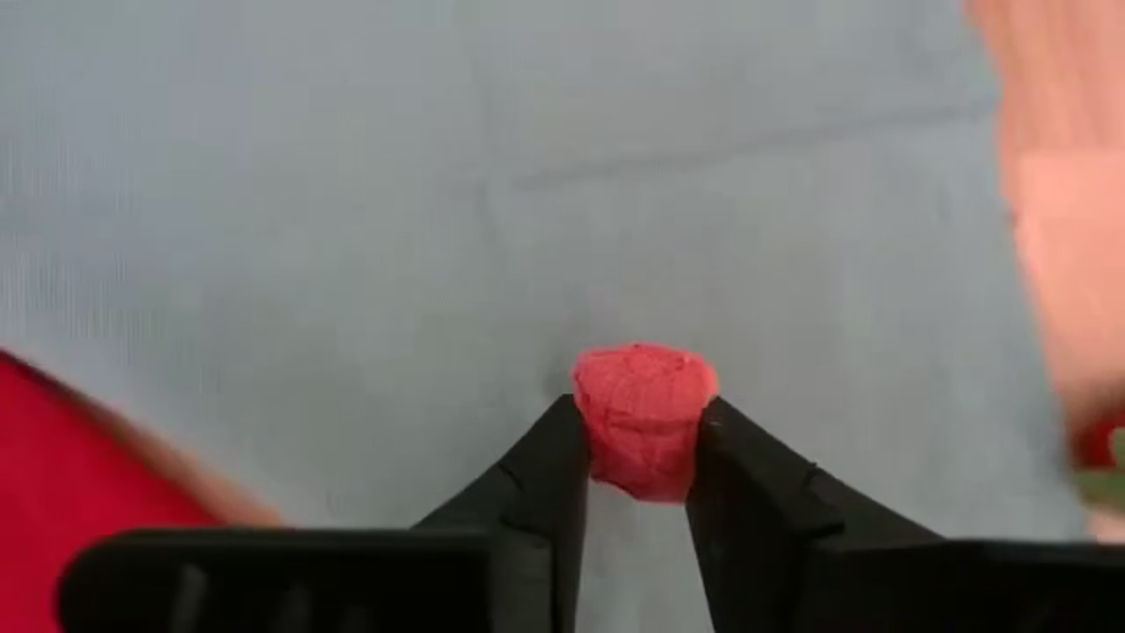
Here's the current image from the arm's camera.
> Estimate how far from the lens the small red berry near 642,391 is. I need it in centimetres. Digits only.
9.0
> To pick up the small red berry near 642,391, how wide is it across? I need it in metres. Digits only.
0.020
